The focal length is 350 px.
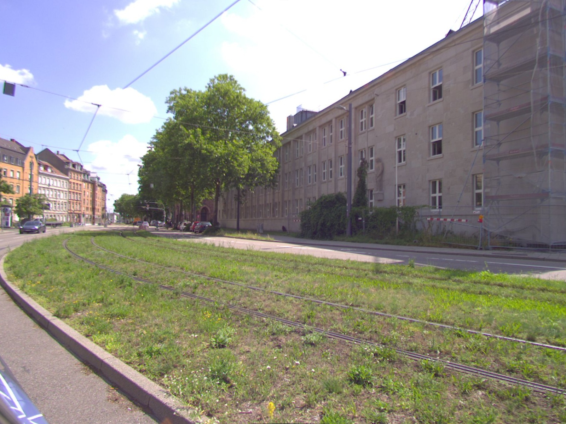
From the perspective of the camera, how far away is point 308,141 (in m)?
40.2

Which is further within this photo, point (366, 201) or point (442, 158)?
point (366, 201)

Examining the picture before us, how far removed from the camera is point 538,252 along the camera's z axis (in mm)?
14674

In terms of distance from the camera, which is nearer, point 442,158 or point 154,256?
point 154,256

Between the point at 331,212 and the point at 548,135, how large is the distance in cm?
1259

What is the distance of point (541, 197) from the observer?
15629 mm

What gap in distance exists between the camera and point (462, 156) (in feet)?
67.8

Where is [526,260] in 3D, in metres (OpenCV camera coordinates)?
(9.07, 1.76, 13.06)

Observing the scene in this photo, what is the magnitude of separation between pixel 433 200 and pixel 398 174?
3476 mm

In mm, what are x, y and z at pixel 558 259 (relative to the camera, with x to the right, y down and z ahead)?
(10027, 1669, 12770)

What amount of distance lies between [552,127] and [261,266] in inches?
651

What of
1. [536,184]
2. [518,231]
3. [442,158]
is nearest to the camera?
[536,184]

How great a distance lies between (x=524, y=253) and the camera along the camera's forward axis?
1468 cm

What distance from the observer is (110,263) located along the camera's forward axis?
11.0 m

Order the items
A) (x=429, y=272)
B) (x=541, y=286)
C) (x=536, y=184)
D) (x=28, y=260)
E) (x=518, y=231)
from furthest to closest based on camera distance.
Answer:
1. (x=518, y=231)
2. (x=536, y=184)
3. (x=28, y=260)
4. (x=429, y=272)
5. (x=541, y=286)

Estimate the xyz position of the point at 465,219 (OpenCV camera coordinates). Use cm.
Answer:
(1059, 40, 2038)

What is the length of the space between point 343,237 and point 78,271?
17062 mm

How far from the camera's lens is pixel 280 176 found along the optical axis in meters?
47.9

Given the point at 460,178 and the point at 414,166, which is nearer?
the point at 460,178

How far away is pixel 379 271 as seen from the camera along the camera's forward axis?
10.1 meters

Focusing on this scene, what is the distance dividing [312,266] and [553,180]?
1142cm

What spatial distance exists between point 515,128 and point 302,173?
965 inches

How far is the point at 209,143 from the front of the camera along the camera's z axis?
33197 mm
